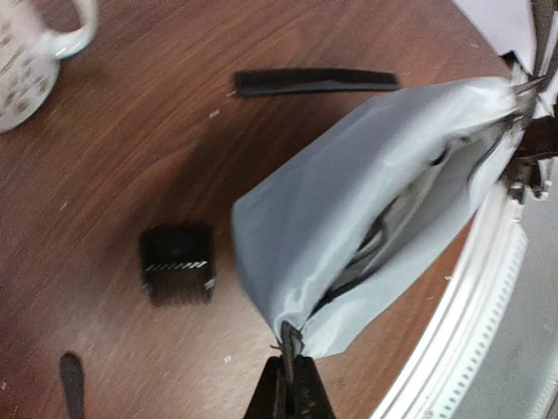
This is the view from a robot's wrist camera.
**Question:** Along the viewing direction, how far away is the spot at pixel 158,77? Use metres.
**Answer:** 0.193

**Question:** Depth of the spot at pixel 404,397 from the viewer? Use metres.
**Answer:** 0.245

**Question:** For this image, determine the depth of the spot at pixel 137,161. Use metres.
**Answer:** 0.186

